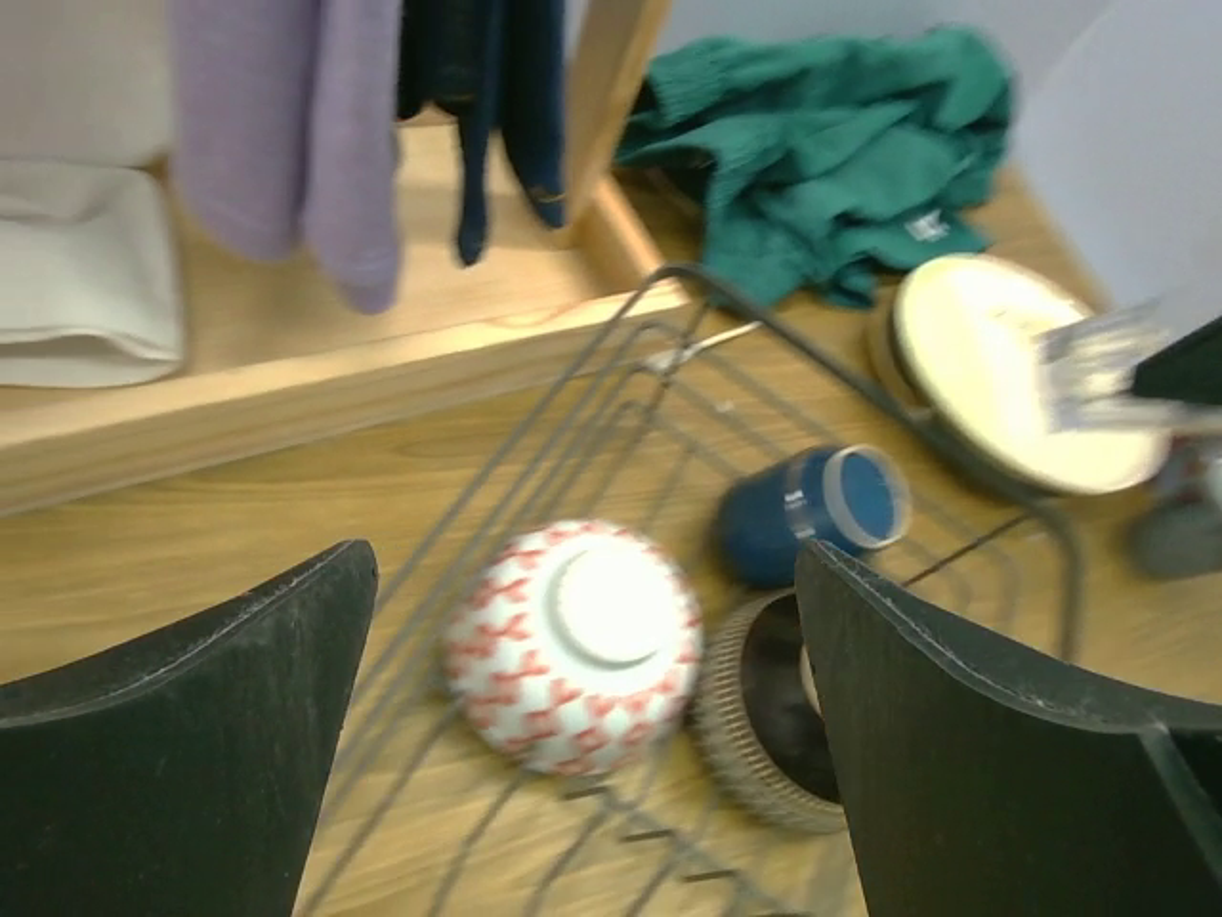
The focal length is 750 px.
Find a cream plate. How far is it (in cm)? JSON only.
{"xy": [974, 314], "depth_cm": 54.7}
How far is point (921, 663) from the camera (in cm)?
9.1
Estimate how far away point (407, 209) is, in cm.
47.6
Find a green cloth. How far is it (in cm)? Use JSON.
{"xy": [846, 151], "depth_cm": 55.6}
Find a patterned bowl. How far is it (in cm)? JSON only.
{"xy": [575, 640], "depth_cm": 29.1}
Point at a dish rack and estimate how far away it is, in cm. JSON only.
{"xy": [638, 438], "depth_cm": 45.3}
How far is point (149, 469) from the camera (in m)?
0.338
